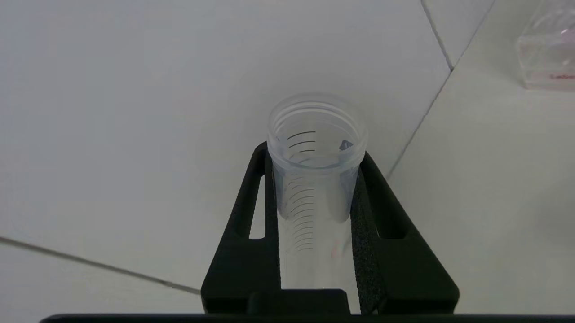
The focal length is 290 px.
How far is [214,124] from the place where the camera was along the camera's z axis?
0.249 m

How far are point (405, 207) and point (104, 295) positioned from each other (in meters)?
0.342

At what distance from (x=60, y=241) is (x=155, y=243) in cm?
6.6

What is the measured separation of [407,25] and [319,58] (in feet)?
0.460

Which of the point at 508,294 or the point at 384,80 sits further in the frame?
the point at 384,80

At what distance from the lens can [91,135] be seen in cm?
20.5

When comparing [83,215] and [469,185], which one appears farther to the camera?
[469,185]

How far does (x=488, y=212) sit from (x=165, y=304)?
1.117 feet

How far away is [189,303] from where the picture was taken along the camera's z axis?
10.82 inches

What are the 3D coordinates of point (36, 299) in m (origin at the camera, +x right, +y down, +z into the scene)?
(-0.181, 0.102, 0.209)

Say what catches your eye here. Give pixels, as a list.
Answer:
- emptied test tube (314,179)

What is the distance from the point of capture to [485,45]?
403mm

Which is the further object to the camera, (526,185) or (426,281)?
(526,185)

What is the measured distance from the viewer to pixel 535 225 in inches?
10.89

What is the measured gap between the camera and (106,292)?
0.233 m

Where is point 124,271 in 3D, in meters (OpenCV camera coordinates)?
(-0.133, 0.093, 0.238)

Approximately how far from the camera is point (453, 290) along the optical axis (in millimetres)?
63

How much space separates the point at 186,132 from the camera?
237mm
